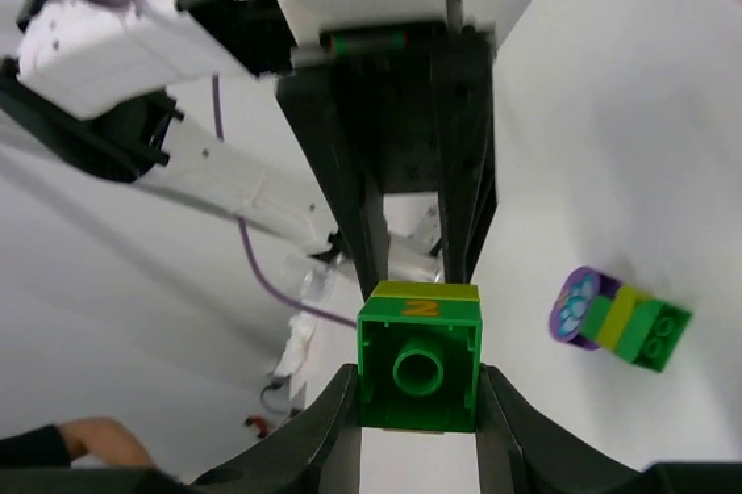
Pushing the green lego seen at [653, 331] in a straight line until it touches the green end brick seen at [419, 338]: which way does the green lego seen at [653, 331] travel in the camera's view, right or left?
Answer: left
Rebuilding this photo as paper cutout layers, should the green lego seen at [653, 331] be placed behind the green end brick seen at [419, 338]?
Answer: yes
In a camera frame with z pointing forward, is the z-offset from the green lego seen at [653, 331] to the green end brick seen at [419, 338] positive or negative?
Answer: negative
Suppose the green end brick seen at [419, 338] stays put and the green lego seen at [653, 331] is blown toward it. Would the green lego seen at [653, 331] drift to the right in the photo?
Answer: no
